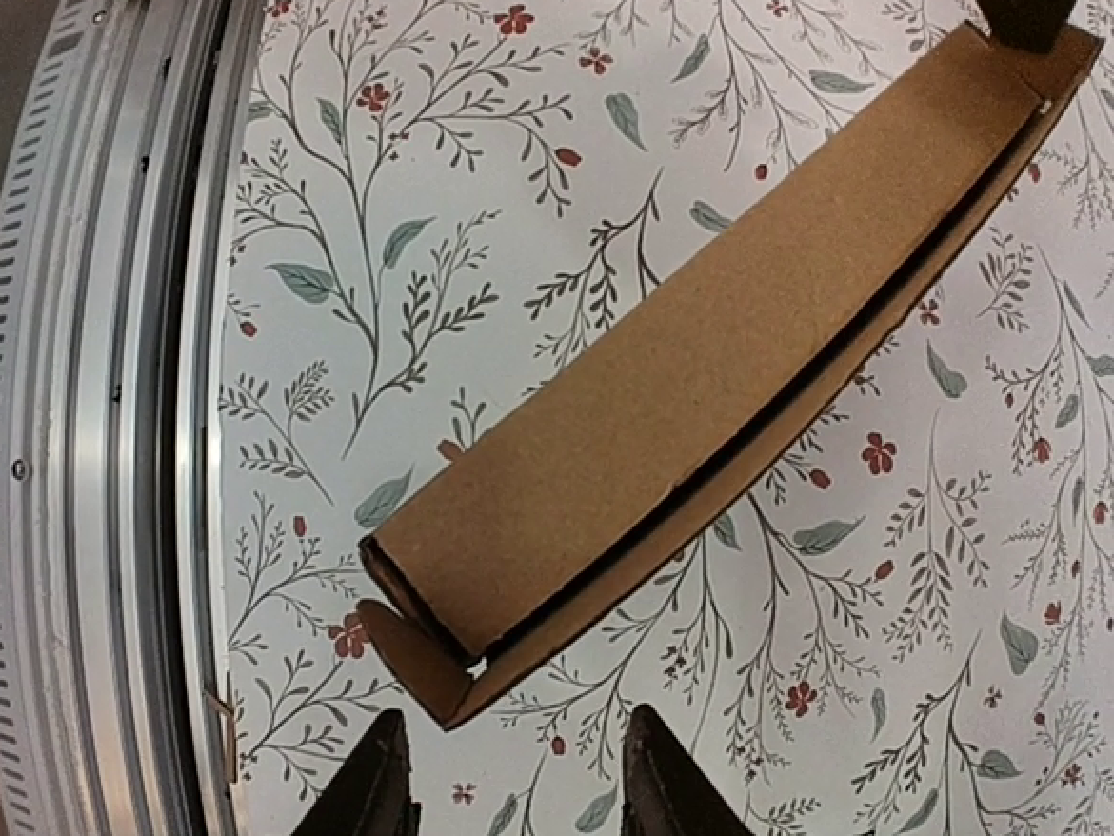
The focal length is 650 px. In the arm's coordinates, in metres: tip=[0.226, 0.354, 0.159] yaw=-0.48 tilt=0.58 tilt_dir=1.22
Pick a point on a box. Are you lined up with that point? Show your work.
Box: at (715, 349)
Where the gripper would land: (544, 594)
Error right in the picture ≈ 0.037 m
Error up in the picture ≈ 0.064 m
Picture right, in the arm's axes = (cos(yaw), sin(yaw)) = (cos(-0.48), sin(-0.48)) = (0.887, -0.462)
Picture up, in the arm's axes = (-sin(yaw), cos(yaw)) = (0.462, 0.887)
Move = error right * picture right + error up * picture up = 0.037 * (0.887, -0.462) + 0.064 * (0.462, 0.887) = (0.062, 0.040) m
New position = tip + move = (0.226, 0.354) + (0.062, 0.040) = (0.288, 0.394) m
Distance to move = sqrt(0.062^2 + 0.040^2) = 0.074 m
Lined up (within 0.02 m)? 0.074 >= 0.02, so no
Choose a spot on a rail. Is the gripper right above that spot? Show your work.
Rail: at (107, 427)
Where the gripper would land: (544, 594)
Error right in the picture ≈ -0.202 m
Error up in the picture ≈ 0.068 m
Picture right, in the arm's axes = (cos(yaw), sin(yaw)) = (cos(-0.48), sin(-0.48)) = (0.887, -0.462)
Picture up, in the arm's axes = (-sin(yaw), cos(yaw)) = (0.462, 0.887)
Move = error right * picture right + error up * picture up = -0.202 * (0.887, -0.462) + 0.068 * (0.462, 0.887) = (-0.148, 0.154) m
New position = tip + move = (0.226, 0.354) + (-0.148, 0.154) = (0.078, 0.508) m
Distance to move = sqrt((-0.148)^2 + 0.154^2) = 0.214 m
Lined up (within 0.02 m)? 0.214 >= 0.02, so no
